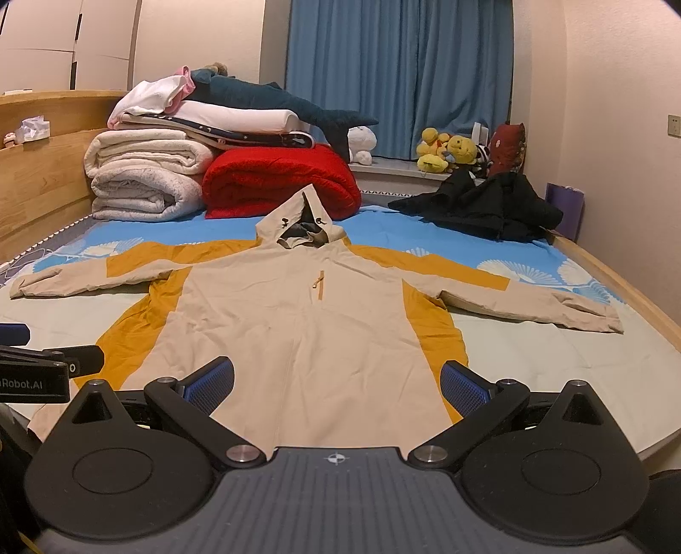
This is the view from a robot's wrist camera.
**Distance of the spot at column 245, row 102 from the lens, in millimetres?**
The depth is 1133mm.

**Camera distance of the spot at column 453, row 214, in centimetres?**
Roughly 118.9cm.

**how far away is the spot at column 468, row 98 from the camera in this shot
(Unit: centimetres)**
Looks like 195.0cm.

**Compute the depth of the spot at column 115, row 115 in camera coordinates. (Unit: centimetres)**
Estimated at 100.4cm.

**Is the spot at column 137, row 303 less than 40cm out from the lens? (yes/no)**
no

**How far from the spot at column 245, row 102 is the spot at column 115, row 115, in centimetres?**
About 62.3cm, straight-line.

